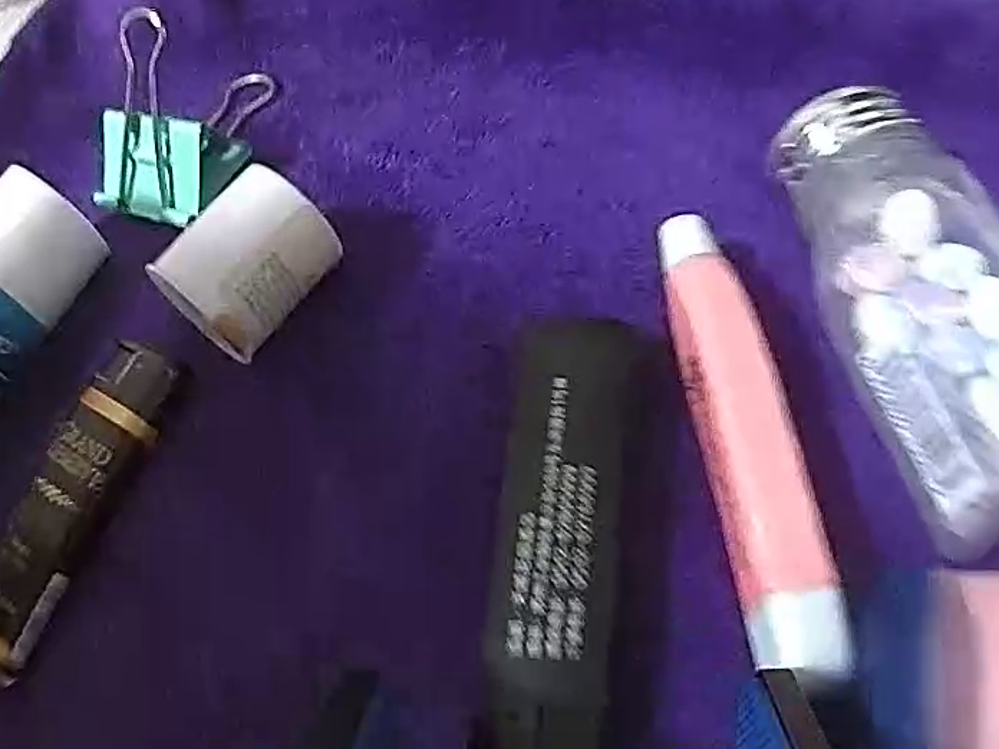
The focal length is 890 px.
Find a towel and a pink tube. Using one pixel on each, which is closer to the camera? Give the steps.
Towel: at (498, 114), depth ≈ 19.5 cm
Pink tube: at (778, 554), depth ≈ 12.6 cm
Compare the depths: 12.6 < 19.5
Closer: pink tube
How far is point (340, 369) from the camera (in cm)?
17.2
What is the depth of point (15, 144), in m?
0.216
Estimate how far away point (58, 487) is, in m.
0.161
